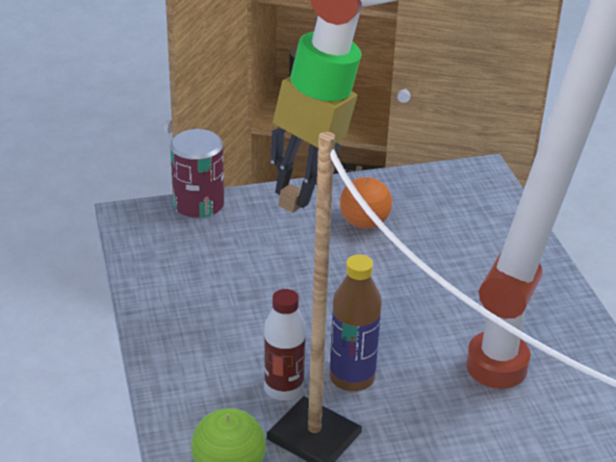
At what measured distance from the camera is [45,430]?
2.326 metres

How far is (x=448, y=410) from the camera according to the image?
1.406 m

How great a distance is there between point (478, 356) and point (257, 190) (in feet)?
1.575

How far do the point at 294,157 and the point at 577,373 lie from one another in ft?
1.442

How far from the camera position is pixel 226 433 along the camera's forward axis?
4.159ft

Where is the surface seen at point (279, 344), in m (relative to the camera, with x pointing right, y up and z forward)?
(-0.033, -0.130, 1.357)

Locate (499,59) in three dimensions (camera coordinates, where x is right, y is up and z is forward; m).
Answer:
(0.382, 0.344, 2.367)

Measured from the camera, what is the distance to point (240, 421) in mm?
1282

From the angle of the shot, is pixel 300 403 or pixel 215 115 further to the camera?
pixel 215 115

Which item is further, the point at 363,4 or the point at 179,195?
the point at 179,195

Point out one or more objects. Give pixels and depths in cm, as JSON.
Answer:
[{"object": "bottle", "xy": [355, 327], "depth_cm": 136.4}]

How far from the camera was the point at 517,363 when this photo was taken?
1.423 metres

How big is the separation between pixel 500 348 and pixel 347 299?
8.02 inches

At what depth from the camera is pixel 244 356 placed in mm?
1470

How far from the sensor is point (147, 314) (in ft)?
5.015

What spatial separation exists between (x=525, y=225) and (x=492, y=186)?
48.5cm

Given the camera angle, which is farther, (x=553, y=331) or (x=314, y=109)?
(x=553, y=331)

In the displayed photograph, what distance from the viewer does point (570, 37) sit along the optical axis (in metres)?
3.701
